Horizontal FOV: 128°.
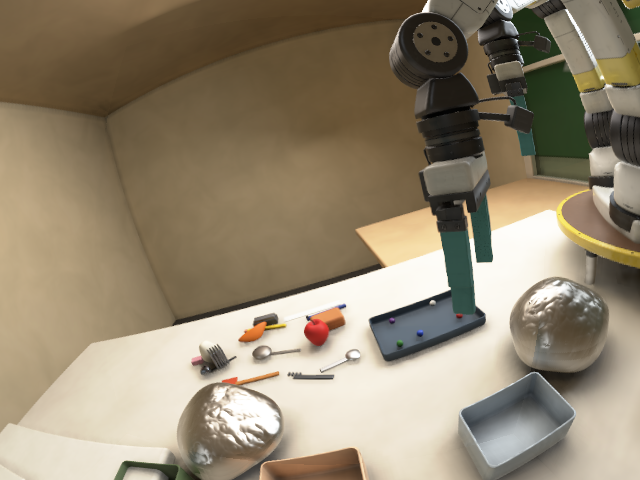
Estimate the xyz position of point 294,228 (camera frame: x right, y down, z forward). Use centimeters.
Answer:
(-24.7, -11.1, 276.3)

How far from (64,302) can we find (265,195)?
1996 millimetres

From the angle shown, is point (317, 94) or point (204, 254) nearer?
point (317, 94)

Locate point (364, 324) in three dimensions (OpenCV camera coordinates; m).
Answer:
(0.102, 0.194, 0.631)

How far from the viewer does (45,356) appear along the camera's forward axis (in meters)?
1.107

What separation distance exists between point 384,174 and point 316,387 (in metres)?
2.470

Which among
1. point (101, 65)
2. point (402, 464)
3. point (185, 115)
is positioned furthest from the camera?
point (185, 115)

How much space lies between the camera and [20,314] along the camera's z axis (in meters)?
1.011

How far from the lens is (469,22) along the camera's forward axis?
200mm

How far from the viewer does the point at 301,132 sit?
2.536 meters

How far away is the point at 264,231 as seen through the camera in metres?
2.751

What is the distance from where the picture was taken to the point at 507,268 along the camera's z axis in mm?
636

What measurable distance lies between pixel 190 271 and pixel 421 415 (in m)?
2.889

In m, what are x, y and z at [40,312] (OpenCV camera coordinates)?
(-1.824, 0.473, 1.185)

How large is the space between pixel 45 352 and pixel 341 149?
2.912m

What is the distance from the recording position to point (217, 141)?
249.9 centimetres

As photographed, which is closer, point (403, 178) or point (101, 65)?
point (101, 65)

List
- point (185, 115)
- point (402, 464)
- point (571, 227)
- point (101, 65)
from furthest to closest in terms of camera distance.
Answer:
point (185, 115), point (101, 65), point (571, 227), point (402, 464)

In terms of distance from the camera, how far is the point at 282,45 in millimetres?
2297

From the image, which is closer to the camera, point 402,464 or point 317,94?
point 402,464

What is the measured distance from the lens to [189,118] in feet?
7.926

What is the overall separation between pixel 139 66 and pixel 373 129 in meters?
2.208

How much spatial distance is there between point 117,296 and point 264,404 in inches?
95.41
